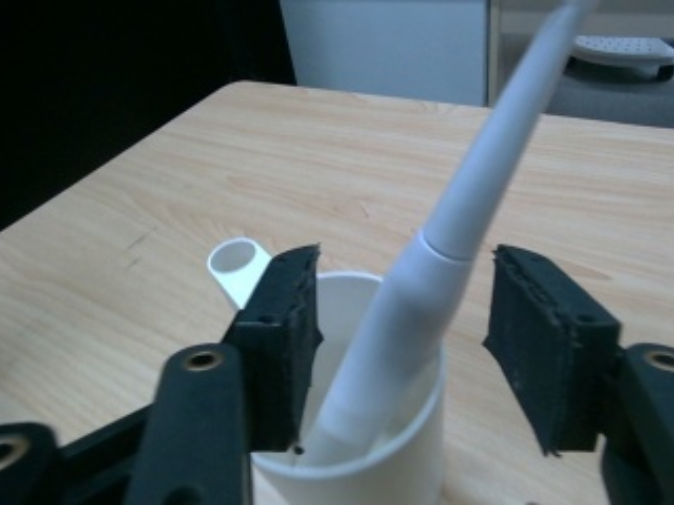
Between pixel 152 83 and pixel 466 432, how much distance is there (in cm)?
123.2

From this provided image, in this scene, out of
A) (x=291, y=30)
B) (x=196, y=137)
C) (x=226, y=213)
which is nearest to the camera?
(x=226, y=213)

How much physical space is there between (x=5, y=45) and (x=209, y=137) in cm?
71.9

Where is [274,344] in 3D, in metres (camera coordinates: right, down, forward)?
(-0.009, 0.014, 0.072)

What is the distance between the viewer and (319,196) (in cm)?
38.3

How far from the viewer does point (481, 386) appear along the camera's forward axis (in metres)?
0.232

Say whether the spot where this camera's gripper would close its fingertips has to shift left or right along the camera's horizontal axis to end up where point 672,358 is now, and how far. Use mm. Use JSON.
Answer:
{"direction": "right", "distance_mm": 33}

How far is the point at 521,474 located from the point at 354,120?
363 millimetres

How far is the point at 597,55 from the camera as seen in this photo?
1.470 meters

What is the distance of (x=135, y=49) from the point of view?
3.736ft

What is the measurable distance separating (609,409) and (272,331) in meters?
0.053

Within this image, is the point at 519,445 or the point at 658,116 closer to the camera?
the point at 519,445

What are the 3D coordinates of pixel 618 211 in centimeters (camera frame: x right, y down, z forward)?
(19.3, -2.8, 30.1)

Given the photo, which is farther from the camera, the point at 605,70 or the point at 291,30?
the point at 605,70

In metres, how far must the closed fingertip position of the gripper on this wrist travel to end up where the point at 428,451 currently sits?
0.070

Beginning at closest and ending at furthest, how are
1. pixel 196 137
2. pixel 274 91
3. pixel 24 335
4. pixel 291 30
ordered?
1. pixel 24 335
2. pixel 196 137
3. pixel 274 91
4. pixel 291 30

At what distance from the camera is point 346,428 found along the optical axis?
5.96 inches

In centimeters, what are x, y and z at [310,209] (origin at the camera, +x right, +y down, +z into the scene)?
(-2.0, -3.5, 37.3)

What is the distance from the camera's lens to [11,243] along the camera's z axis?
424mm

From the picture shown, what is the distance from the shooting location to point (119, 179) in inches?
18.57

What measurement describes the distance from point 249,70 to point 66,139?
55.4 centimetres

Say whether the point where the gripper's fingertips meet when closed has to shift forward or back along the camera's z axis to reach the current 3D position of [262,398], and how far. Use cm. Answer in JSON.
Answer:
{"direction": "back", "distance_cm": 3.7}

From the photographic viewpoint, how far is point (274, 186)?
0.409 metres

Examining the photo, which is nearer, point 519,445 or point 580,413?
point 580,413

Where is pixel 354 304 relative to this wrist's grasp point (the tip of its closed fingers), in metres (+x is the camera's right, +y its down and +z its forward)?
(-0.009, 0.013, 0.065)

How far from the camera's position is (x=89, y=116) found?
1093 millimetres

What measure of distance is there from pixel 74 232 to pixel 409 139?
1.017ft
